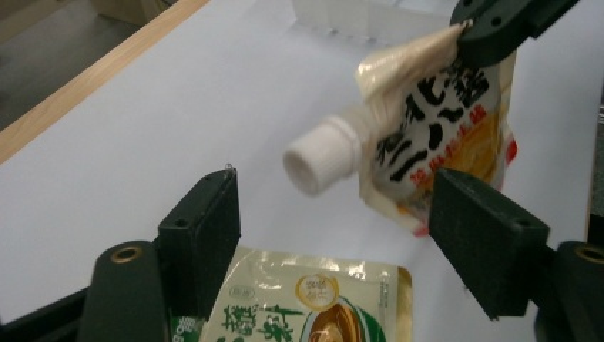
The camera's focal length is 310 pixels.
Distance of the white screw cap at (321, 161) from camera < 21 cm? Yes
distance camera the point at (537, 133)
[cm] 27.1 cm from the camera.
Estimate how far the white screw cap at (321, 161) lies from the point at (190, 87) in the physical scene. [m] Just about 0.315 m.
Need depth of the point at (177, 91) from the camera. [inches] Its depth is about 13.9 in.
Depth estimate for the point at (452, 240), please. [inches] Roughly 3.5 in from the viewpoint.
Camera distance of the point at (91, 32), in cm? Roughly 165.7 cm from the viewpoint.
